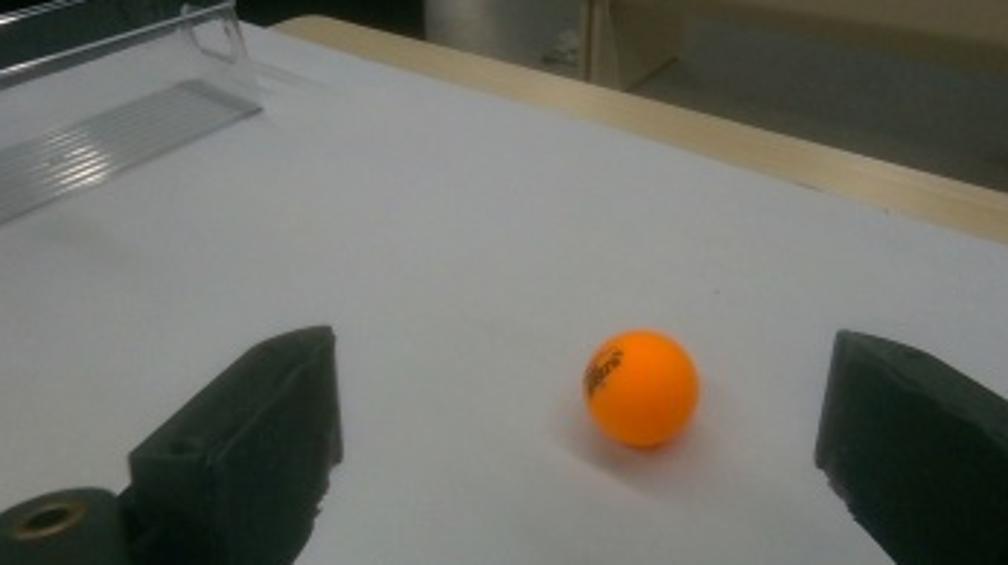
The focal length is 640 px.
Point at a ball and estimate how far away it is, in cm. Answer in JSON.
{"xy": [642, 388], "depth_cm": 21.0}
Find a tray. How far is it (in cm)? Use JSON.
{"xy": [65, 97], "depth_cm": 35.0}
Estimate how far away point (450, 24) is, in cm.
252.7
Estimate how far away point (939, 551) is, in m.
0.074
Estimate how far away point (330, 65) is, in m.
0.506
